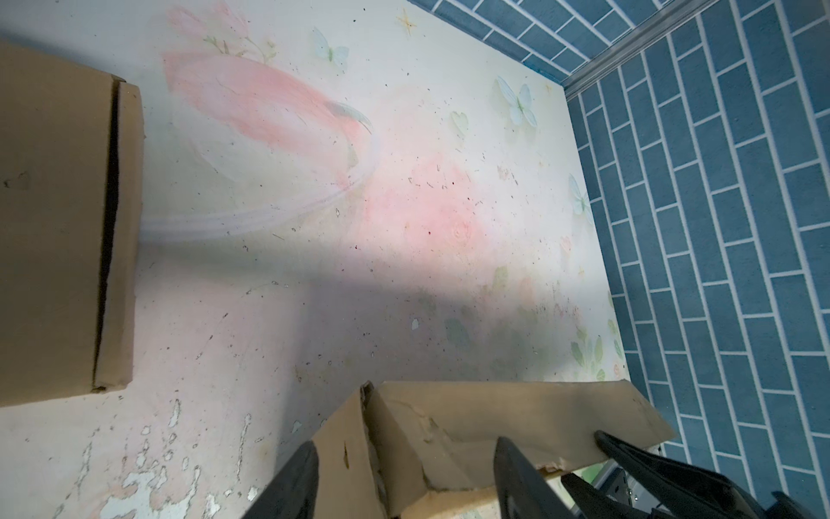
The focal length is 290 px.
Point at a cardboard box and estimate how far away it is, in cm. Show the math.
Position in the image: (70, 110)
Opposite edges: (71, 63), (71, 395)
Span in the image = 395 - 63 = 332 px
True span: about 16.2 cm
Depth = focal length * true span / span in the image = 290 * 16.2 / 332 = 14.2 cm
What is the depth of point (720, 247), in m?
0.55
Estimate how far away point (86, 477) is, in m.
0.17
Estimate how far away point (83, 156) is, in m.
0.15
